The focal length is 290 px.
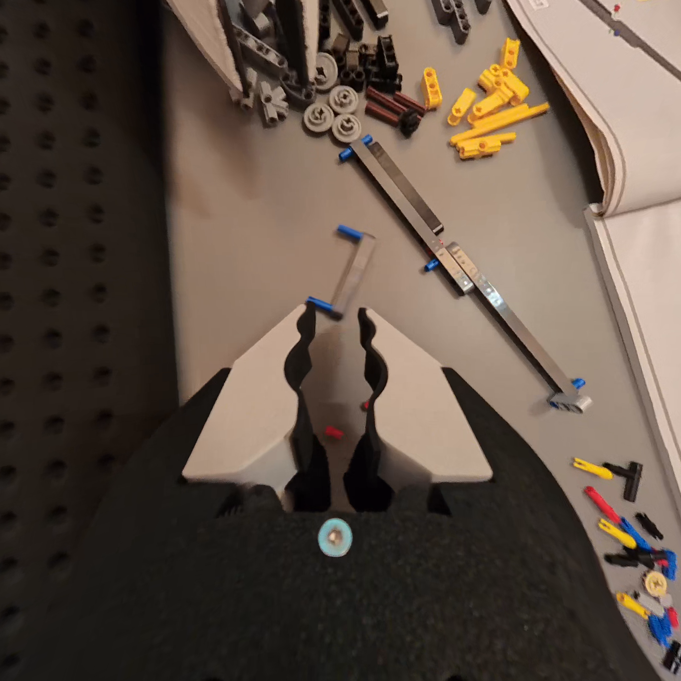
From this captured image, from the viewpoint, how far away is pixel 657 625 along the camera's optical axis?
0.539 ft

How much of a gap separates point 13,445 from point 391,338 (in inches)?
7.44

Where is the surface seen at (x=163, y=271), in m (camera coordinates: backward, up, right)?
(-0.163, 0.039, -0.101)

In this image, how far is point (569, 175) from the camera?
190 mm

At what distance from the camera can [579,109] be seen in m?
0.17

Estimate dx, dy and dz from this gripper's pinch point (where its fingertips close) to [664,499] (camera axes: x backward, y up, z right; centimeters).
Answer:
(-2.3, -11.2, 19.9)

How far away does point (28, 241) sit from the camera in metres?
0.15

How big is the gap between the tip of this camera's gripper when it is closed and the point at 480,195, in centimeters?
12.6

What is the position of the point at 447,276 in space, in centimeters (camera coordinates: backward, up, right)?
(-18.1, 4.0, 6.8)

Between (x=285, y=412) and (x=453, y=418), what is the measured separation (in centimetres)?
4.5

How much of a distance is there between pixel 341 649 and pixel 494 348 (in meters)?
0.17

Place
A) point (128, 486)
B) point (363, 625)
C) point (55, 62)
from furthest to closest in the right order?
point (55, 62) → point (128, 486) → point (363, 625)

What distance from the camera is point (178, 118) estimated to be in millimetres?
180

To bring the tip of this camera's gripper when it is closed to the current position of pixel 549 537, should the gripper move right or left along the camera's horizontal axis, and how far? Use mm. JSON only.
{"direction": "right", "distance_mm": 40}

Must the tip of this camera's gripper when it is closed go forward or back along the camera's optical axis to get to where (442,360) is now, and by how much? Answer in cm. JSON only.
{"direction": "forward", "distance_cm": 2.4}

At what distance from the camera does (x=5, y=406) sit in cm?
14.1

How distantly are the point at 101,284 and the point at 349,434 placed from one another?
0.16 m

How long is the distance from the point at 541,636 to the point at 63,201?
0.24m

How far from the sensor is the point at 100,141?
0.512 feet

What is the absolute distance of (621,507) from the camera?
0.570 ft

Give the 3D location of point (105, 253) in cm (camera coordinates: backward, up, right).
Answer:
(-15.1, 4.6, -12.4)

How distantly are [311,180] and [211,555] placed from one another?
0.19 m

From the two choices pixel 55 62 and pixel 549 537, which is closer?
pixel 549 537

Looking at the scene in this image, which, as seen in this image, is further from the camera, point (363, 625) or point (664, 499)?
point (664, 499)

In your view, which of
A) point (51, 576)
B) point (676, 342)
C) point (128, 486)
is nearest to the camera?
point (128, 486)

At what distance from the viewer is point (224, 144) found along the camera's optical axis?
180 mm

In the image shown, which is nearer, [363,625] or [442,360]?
[363,625]
